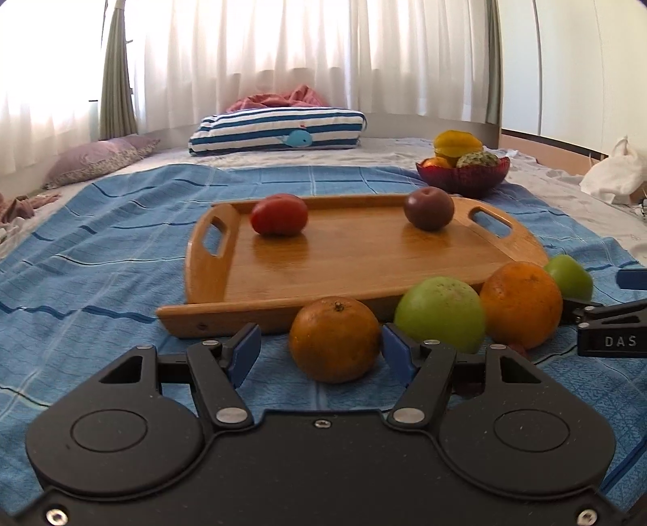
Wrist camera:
If someone pokes the right side of the dark purple-brown round fruit seen at (430, 208) from the camera's perspective, does it slide farther or closer with respect to the smooth red round fruit seen at (279, 215)?
a) closer
b) farther
Answer: a
Should I tell a person facing the camera to turn to their right from the dark purple-brown round fruit seen at (430, 208) to find the smooth red round fruit seen at (279, 215)?
a) no
b) yes
Answer: b
